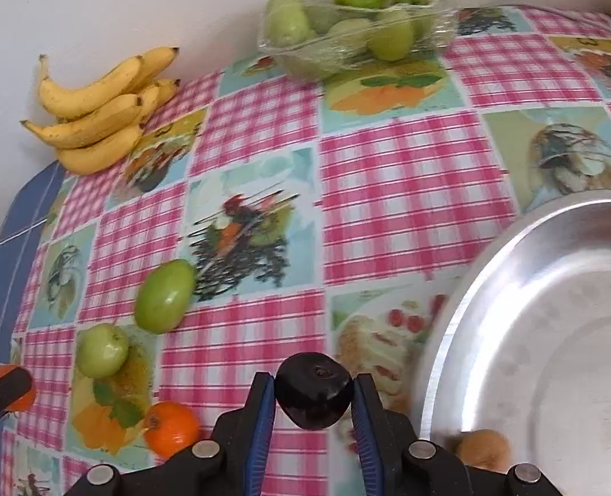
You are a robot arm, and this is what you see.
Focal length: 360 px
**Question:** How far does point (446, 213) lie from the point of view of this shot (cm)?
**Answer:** 20 centimetres

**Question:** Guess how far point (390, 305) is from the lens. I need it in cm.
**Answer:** 19 centimetres

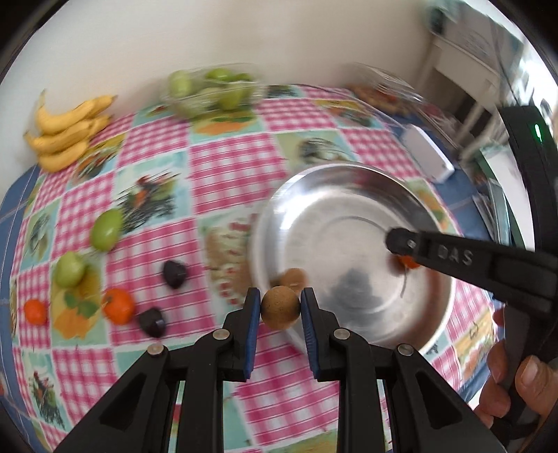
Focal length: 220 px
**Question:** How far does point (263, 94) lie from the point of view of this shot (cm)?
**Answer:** 32 centimetres

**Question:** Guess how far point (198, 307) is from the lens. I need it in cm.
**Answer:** 19 centimetres

